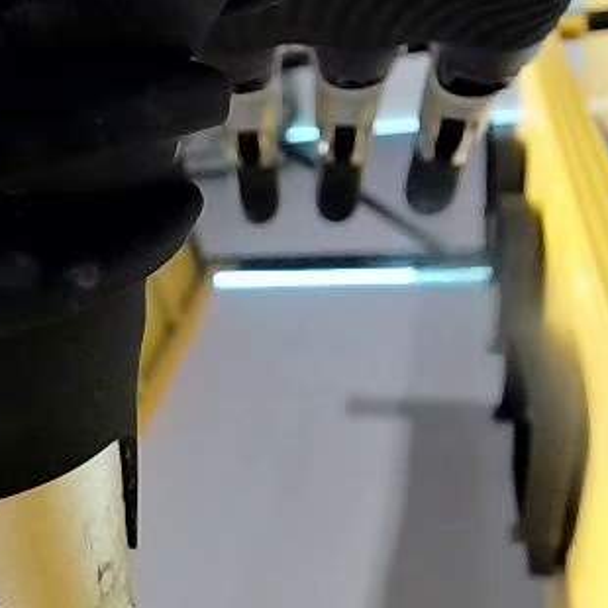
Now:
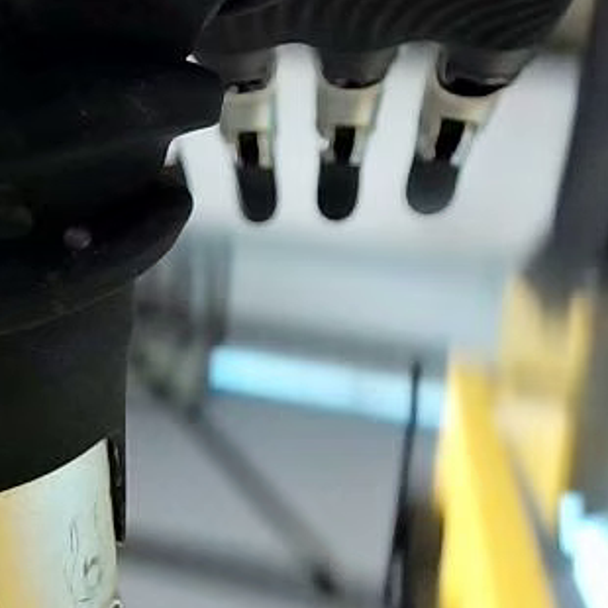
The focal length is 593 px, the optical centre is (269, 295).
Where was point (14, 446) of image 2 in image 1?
on the gripper
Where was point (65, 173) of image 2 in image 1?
on the gripper
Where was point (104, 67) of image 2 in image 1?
on the gripper
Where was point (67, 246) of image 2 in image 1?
on the gripper
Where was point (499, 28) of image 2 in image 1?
on the gripper
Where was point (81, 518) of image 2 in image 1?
on the gripper
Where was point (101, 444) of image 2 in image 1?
on the gripper
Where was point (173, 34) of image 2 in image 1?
on the gripper
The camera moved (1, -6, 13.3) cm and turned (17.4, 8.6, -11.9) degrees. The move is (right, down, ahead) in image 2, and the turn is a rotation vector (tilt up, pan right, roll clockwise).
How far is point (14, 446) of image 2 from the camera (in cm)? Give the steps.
In image 1: it moves with the camera, so can't triangulate
Depth by eye ≈ 8.5 cm
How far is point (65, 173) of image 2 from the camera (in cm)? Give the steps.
In image 1: it moves with the camera, so can't triangulate
Depth by eye ≈ 6.5 cm
